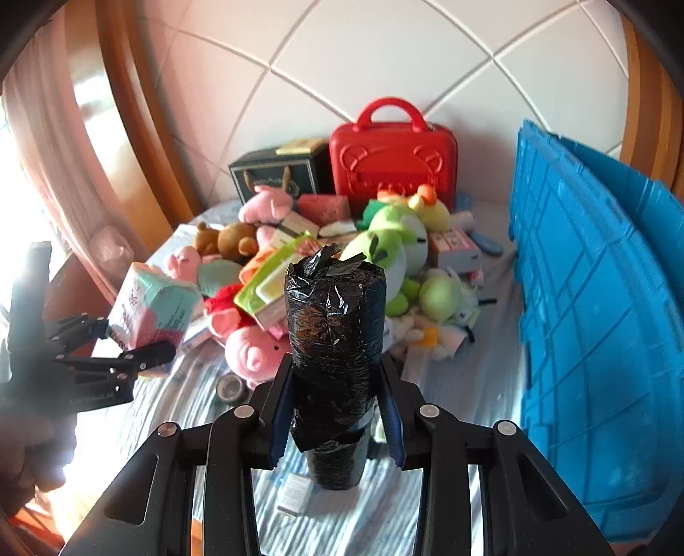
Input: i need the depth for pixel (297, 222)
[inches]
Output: Pixel (297, 222) sits about 21.1 inches away.
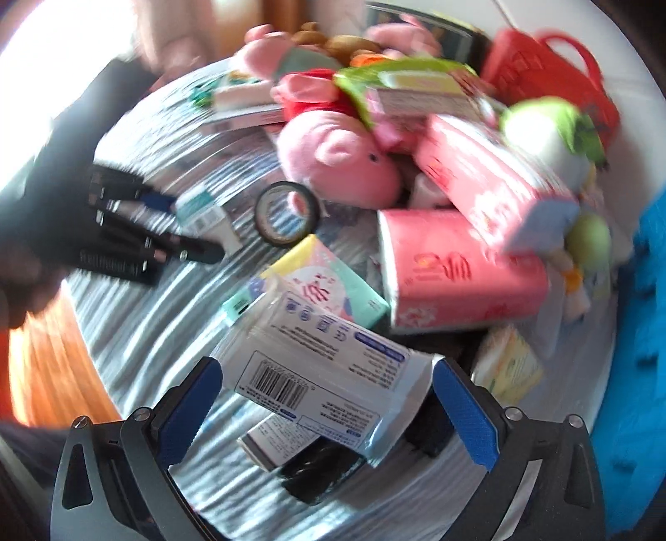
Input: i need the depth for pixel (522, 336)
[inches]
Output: Pixel (522, 336) sits about 6.1 inches away.
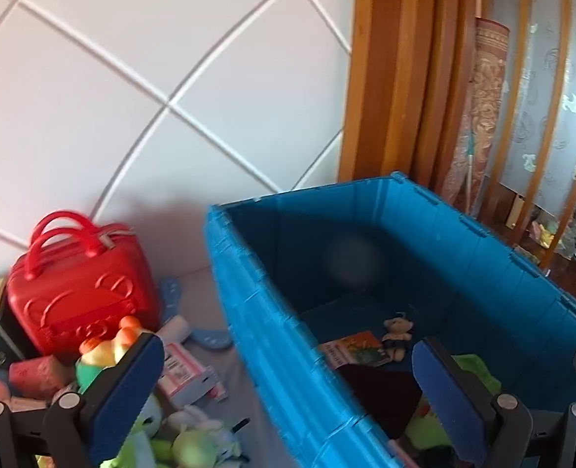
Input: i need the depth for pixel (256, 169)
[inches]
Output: Pixel (256, 169) sits about 29.6 inches away.
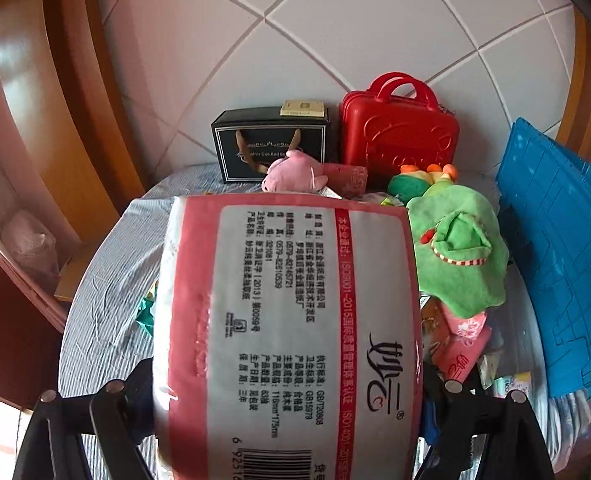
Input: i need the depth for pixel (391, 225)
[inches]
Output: Pixel (391, 225) sits about 3.6 inches away.
